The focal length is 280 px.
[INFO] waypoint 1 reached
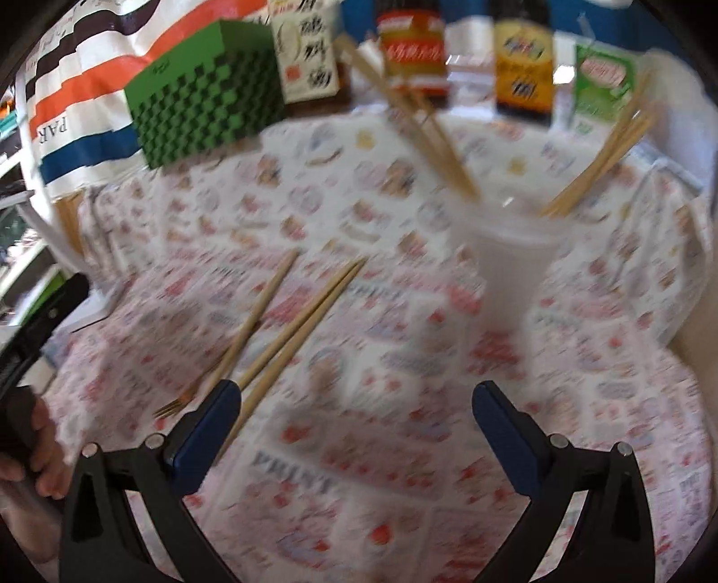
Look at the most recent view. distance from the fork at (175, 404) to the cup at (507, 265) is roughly 25.8 cm
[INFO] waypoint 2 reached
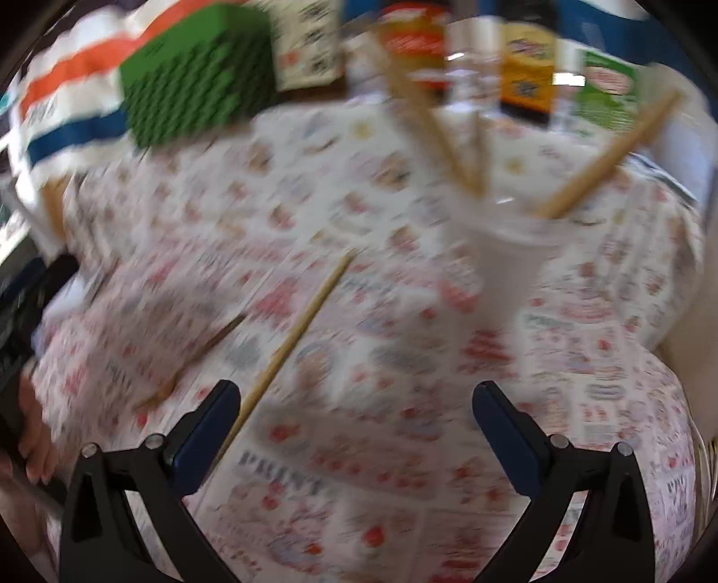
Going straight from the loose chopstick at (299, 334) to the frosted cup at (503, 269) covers 15.0 cm.
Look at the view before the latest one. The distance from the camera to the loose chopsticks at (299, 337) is 21.0 cm.
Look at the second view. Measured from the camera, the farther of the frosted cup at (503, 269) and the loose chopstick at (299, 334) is the loose chopstick.
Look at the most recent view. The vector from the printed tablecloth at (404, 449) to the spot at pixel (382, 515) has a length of 4.1 cm.
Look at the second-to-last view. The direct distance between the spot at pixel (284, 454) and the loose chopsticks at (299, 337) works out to 9.2 cm.
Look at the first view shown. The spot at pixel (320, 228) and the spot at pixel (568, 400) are 27.9 cm apart.
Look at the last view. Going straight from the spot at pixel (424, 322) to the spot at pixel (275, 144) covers 20.8 cm.
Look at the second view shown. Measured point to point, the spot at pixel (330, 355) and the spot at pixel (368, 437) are 6.5 cm apart.
